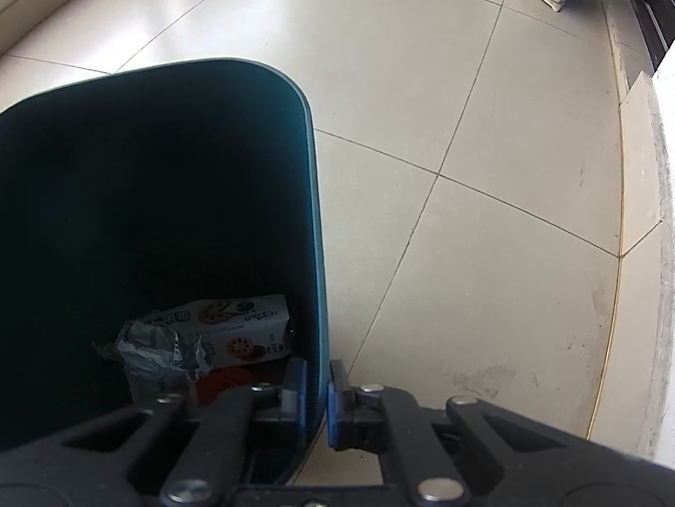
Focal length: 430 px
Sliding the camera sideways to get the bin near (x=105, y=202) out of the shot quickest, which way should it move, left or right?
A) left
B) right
B
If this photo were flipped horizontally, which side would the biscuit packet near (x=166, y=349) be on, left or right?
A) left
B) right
B
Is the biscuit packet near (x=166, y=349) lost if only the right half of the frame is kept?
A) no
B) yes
B
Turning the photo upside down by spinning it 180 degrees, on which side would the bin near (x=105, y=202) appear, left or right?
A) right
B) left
A
